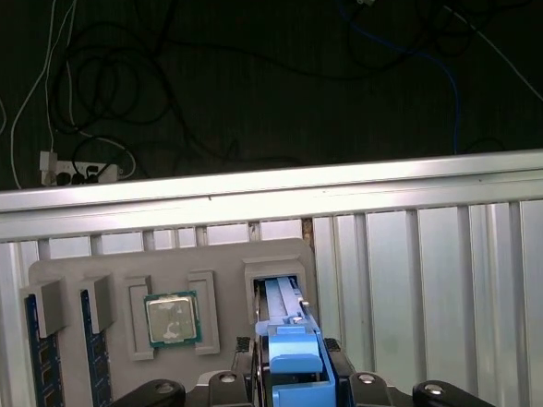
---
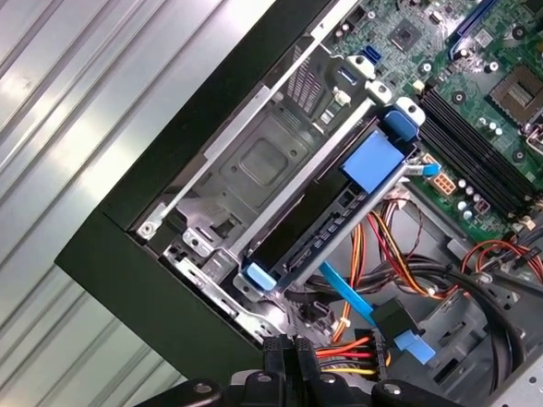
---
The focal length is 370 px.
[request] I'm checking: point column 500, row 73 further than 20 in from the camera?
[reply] no
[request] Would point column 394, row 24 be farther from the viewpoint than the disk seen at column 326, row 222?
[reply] yes
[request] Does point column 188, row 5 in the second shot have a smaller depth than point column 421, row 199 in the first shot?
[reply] no
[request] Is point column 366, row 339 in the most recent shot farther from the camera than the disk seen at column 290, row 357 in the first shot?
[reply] yes
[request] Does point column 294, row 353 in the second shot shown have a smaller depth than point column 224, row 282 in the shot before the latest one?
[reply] yes
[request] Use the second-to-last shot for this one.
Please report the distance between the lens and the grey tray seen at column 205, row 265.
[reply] 10.4 in
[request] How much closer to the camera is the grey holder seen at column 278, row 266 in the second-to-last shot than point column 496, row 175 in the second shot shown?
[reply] 2.7 in
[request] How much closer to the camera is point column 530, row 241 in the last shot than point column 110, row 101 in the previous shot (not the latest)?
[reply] 30.2 in
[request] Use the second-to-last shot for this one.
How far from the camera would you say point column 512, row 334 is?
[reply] 11.1 in
